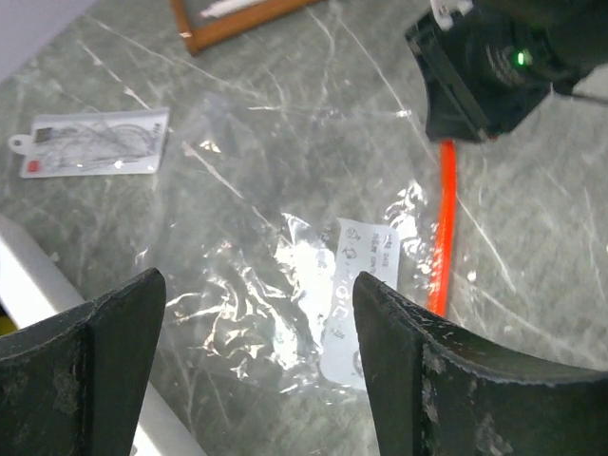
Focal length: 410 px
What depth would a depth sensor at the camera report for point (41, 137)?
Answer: 45.5 centimeters
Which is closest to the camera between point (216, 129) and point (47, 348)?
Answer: point (47, 348)
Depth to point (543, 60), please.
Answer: 23.6 centimeters
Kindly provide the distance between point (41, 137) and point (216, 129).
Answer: 21.5 centimeters
